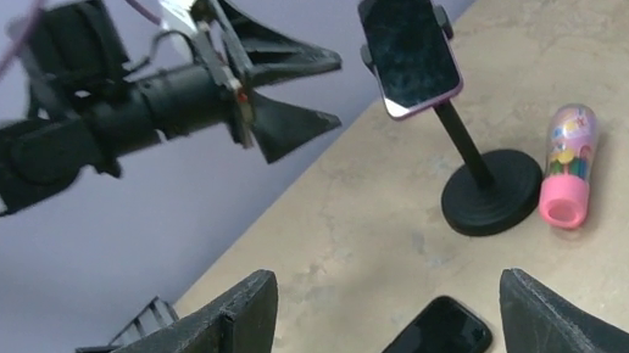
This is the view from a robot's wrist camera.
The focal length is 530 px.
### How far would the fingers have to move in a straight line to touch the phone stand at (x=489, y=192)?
roughly 0.412 m

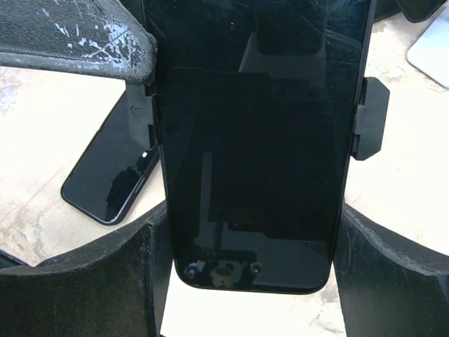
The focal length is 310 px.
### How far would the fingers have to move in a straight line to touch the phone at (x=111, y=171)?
roughly 0.232 m

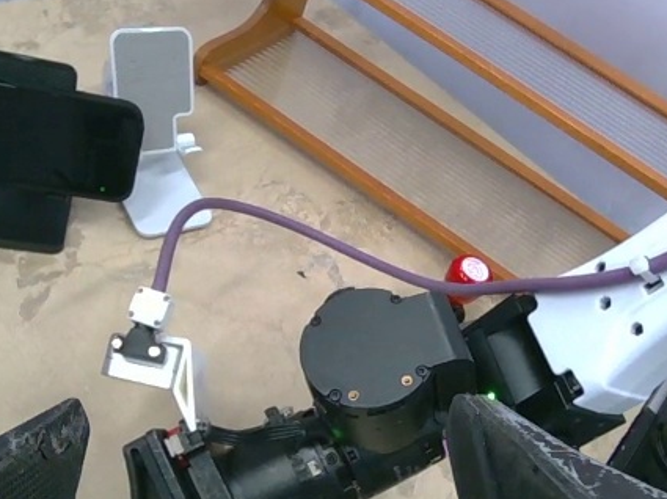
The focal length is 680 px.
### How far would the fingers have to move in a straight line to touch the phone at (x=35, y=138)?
roughly 0.383 m

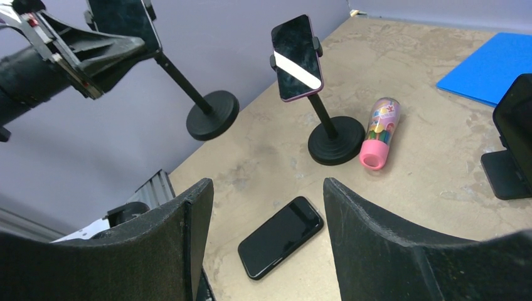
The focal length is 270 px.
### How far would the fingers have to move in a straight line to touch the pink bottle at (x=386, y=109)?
roughly 0.380 m

